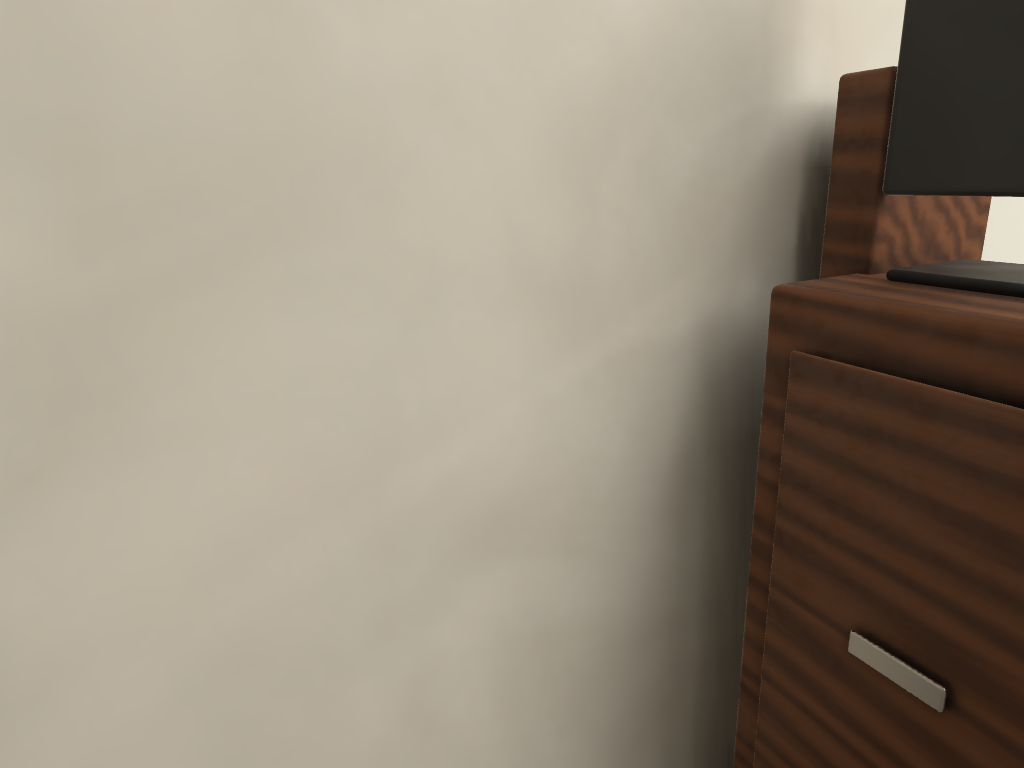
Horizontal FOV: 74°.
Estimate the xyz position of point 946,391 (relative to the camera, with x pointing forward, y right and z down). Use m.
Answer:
(0.653, 0.415, 0.007)

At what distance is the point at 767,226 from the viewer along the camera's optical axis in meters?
0.961

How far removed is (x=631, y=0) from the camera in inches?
30.67

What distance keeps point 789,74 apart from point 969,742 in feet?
2.658

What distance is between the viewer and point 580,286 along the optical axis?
0.844m

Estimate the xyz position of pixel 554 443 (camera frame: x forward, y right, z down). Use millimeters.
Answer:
(886, 55, 77)

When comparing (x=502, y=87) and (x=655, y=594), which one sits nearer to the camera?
(x=502, y=87)

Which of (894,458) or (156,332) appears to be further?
(894,458)

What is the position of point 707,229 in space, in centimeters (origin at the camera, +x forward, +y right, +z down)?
(91.3, 26.1, -20.6)

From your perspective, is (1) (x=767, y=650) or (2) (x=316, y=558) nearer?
(2) (x=316, y=558)

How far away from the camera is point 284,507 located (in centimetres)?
74.1

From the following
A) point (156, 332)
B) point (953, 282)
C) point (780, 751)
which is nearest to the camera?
point (156, 332)

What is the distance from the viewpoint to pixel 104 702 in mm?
705

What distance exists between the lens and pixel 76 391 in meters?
0.623

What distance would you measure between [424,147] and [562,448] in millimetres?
408

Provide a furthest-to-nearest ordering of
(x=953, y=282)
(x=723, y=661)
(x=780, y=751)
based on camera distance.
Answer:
(x=723, y=661), (x=780, y=751), (x=953, y=282)

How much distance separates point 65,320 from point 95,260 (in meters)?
0.060

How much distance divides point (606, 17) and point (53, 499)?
757mm

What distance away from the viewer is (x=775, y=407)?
87.1cm

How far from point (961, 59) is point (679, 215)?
0.337m

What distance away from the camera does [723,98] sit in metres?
0.872

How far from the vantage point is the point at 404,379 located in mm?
768

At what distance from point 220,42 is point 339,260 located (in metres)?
0.216
